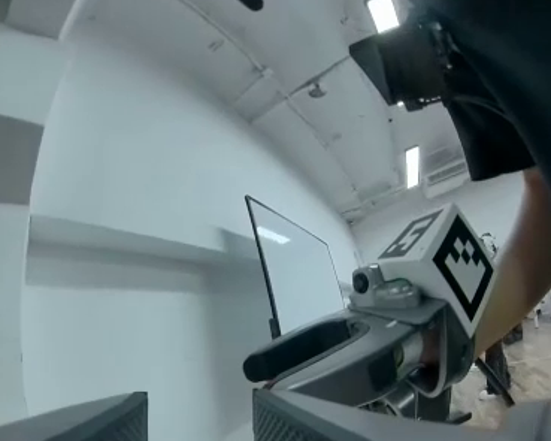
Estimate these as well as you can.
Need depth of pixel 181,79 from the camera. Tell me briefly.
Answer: Judging by eye, pixel 181,79 is 154 cm from the camera.
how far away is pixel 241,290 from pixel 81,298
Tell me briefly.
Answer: The 3D distance between pixel 81,298 and pixel 241,290 comes to 84 cm.
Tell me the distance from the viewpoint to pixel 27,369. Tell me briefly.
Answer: From the lens, pixel 27,369 is about 25 cm away.
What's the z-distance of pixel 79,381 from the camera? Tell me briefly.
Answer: Pixel 79,381 has a depth from the camera of 35 cm.
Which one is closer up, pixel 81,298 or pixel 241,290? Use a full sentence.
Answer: Between pixel 81,298 and pixel 241,290, the one more in the foreground is pixel 81,298.
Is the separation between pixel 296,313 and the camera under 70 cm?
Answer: No.
